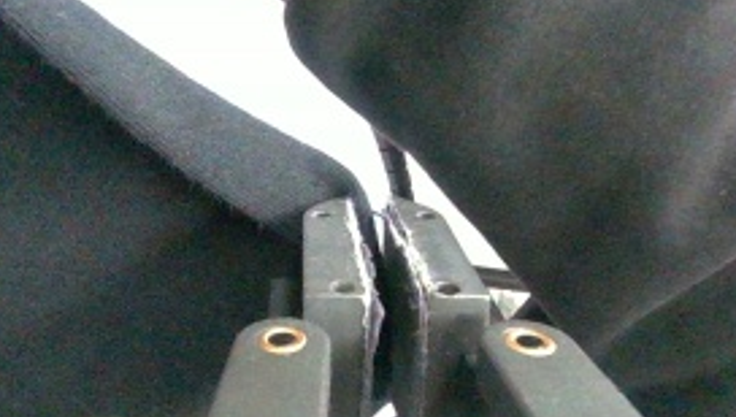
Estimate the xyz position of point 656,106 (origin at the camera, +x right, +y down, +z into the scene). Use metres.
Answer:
(0.068, -0.024, 0.145)

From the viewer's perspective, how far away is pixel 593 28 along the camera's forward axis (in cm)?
14.5

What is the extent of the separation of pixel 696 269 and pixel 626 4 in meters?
0.07

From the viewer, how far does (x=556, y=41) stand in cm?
14.5

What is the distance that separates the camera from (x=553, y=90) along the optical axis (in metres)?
0.15

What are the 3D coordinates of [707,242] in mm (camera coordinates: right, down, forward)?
(81, 8, 147)

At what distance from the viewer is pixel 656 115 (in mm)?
145

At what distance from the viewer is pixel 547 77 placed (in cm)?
14.7

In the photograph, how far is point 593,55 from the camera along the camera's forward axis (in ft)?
0.48

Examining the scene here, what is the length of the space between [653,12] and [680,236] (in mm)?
54

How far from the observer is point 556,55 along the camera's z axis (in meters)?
0.15

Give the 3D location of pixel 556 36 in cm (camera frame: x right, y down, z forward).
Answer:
(4.5, -4.1, 14.5)

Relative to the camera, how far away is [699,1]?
0.14m

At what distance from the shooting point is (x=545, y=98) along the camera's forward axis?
14.9 cm
